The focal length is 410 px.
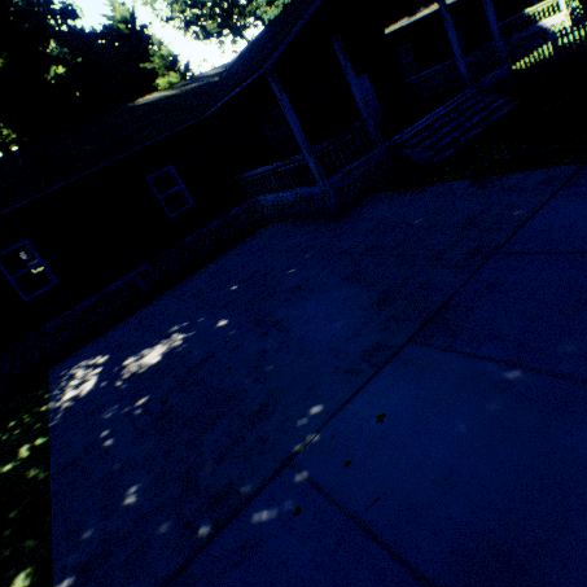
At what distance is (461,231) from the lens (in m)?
7.46

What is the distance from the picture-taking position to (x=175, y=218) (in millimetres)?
14262

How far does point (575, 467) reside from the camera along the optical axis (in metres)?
3.23

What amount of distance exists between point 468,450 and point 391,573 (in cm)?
116

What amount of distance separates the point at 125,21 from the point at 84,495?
59.1 m

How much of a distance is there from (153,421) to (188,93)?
13862 mm

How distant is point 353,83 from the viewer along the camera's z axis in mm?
11509

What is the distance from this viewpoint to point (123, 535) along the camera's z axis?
5.00 meters

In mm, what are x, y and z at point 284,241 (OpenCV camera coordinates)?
(-284, -1621, 12370)

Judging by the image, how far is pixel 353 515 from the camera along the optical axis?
380 cm

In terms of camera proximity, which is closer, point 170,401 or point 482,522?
point 482,522

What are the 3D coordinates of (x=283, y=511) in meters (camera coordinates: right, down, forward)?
(-0.10, 2.04, 4.21)

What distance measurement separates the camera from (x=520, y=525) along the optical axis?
10.2ft

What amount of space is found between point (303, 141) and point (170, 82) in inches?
1418

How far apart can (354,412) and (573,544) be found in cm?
231

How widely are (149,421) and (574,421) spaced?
5.82 m

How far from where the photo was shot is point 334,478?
4.23 meters

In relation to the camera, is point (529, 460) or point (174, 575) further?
point (174, 575)

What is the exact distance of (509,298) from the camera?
17.1ft

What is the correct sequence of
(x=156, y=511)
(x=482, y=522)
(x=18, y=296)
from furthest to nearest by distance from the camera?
(x=18, y=296), (x=156, y=511), (x=482, y=522)

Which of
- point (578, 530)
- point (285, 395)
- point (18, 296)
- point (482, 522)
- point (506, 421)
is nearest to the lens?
point (578, 530)

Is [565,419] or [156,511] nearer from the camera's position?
[565,419]

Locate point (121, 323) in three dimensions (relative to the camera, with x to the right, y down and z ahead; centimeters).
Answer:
(-539, 85, 1305)
